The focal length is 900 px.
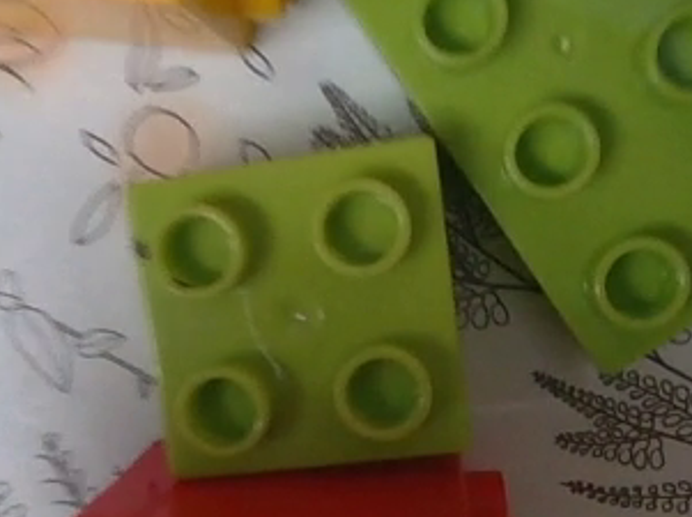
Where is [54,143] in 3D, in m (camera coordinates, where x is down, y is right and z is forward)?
(-0.014, -0.036, 0.110)

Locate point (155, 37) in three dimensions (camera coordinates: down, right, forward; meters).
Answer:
(-0.024, -0.021, 0.101)

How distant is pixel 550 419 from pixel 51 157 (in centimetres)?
6.9

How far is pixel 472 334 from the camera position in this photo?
108mm

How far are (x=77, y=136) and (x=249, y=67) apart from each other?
0.075 feet

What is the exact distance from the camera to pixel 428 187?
88mm

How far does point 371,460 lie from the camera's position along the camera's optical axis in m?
0.090

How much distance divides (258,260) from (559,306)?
32 mm

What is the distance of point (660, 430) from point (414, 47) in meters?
0.053

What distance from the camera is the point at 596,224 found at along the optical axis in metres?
0.095

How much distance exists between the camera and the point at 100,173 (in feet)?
0.361

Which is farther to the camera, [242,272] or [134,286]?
[134,286]

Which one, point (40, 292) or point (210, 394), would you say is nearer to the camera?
point (210, 394)

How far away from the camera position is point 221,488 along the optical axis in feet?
0.294

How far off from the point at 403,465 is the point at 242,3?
50mm

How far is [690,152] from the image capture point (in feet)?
0.307

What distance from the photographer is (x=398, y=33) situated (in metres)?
0.095

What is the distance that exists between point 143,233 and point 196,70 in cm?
2.7

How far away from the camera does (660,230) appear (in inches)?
3.73

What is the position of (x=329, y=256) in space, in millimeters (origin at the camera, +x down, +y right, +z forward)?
(0, -2, 85)
